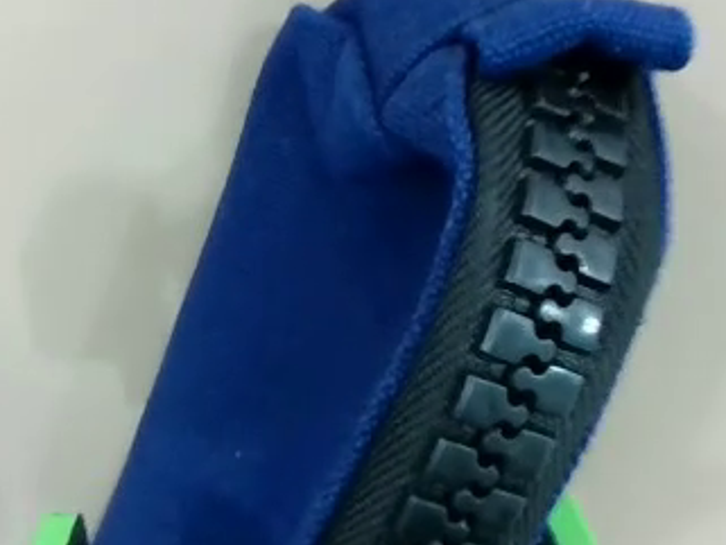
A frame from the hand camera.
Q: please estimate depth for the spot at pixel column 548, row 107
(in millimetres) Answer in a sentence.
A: The estimated depth of the spot at pixel column 548, row 107 from the camera is 96 mm.
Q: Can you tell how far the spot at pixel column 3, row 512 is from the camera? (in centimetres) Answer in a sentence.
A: The distance between the lens and the spot at pixel column 3, row 512 is 20.2 cm.
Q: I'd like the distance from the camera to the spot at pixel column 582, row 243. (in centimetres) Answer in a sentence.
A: The spot at pixel column 582, row 243 appears at a camera distance of 9.3 cm.
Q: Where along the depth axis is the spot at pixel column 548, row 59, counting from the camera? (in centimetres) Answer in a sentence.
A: Looking through the camera, the spot at pixel column 548, row 59 is about 9.8 cm away.
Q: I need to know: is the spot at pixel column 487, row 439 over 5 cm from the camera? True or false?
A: True
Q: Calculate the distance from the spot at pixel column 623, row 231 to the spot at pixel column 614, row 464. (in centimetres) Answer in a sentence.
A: In the real scene, the spot at pixel column 623, row 231 and the spot at pixel column 614, row 464 are separated by 12.8 cm, point to point.
